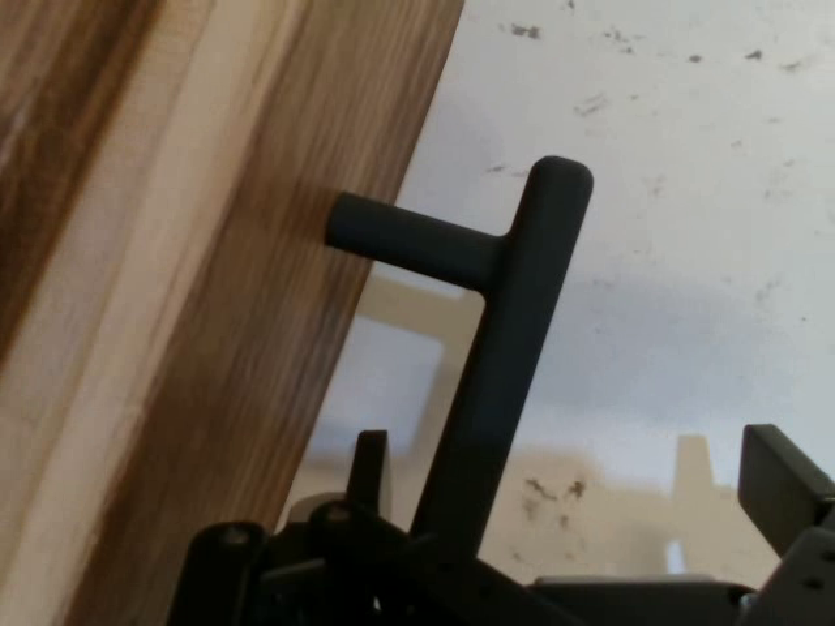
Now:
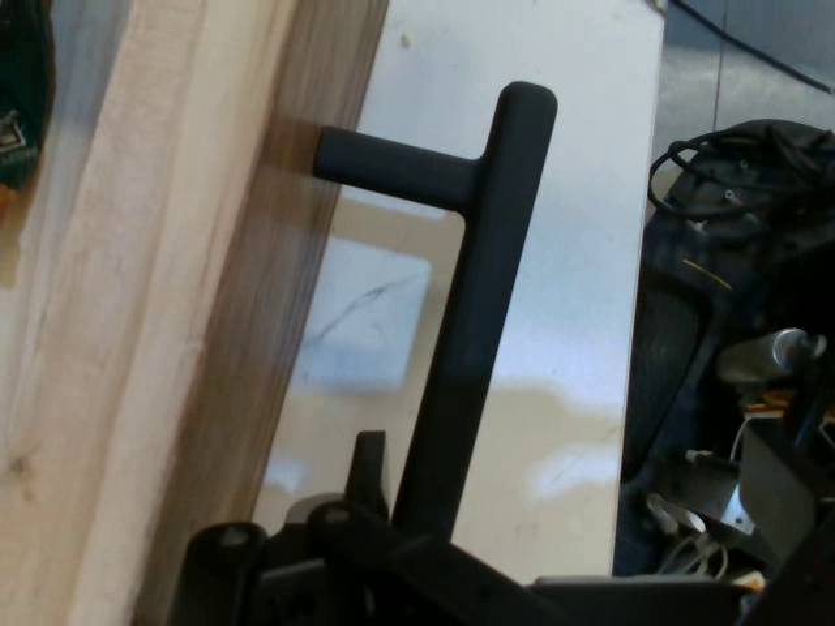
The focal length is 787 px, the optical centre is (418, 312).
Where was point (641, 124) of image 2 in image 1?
out of view
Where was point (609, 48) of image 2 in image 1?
out of view
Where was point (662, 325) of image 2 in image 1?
out of view
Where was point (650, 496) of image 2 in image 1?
out of view
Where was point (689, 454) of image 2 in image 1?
out of view
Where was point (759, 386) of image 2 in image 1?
out of view
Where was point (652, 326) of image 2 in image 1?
out of view
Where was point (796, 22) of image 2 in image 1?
out of view
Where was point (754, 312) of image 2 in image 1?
out of view
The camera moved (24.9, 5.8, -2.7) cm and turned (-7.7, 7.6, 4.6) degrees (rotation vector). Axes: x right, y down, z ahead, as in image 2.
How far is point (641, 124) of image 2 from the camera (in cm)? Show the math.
Same point in image 1: out of view, so can't triangulate
Estimated depth ≈ 27.9 cm
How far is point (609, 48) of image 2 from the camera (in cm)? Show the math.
Same point in image 1: out of view, so can't triangulate
Estimated depth ≈ 27.7 cm
